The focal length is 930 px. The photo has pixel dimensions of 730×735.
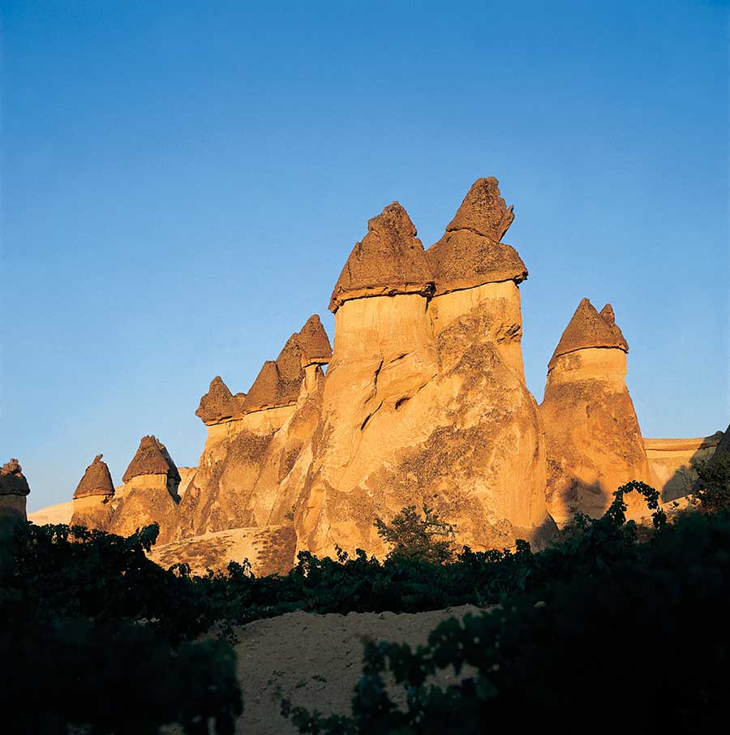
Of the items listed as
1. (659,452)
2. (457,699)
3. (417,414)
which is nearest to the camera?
(457,699)

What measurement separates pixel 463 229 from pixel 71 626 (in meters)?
17.6

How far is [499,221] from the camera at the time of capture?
20594mm

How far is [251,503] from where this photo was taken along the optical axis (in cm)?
2658

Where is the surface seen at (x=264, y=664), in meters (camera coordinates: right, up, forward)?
(-0.81, -2.39, 7.49)

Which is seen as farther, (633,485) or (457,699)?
(633,485)

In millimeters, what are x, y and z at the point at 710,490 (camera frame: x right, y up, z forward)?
(7072, -2518, 19062)

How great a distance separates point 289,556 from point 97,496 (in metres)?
17.8

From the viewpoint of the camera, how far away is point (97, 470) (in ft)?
117

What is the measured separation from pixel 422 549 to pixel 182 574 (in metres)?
7.42

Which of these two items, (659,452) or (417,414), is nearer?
(417,414)

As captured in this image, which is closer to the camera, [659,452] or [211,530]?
[211,530]

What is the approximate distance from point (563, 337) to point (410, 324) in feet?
39.3

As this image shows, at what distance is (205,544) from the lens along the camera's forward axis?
774 inches

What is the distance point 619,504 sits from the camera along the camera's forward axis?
30.2 feet

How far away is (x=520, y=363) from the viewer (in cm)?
2017

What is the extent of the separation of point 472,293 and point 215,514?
12.2 meters

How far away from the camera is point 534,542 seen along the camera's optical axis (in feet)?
59.5

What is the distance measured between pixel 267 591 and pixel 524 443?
29.3 feet

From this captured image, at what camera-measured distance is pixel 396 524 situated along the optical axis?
17453 millimetres

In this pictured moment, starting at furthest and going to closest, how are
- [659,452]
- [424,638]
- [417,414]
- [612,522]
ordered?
1. [659,452]
2. [417,414]
3. [612,522]
4. [424,638]

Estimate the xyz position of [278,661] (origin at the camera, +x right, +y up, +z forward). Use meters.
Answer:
(-0.70, -2.38, 7.52)

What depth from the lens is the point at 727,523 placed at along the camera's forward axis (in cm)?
469
